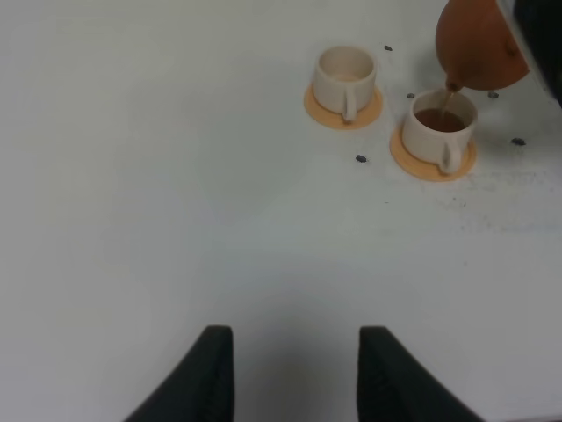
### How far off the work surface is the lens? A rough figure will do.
36 cm

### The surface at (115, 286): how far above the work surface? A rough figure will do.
0 cm

